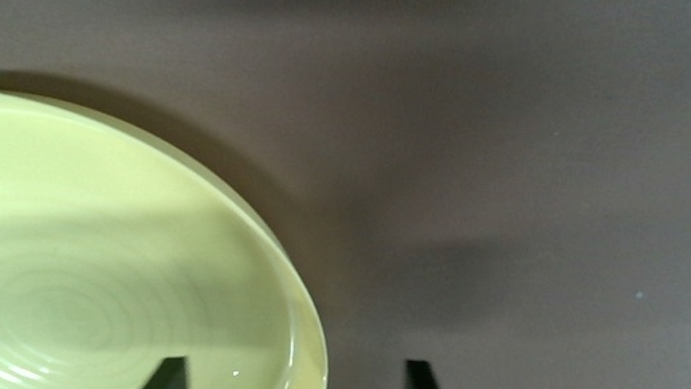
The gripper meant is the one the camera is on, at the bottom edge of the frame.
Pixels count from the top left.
Question: What's the left/right, up/down, in/out move that gets the jaws onto the yellow plate at [75, 252]? Report lengths in inches. Round it.
Answer: 3 to the left, 2 up and 0 forward

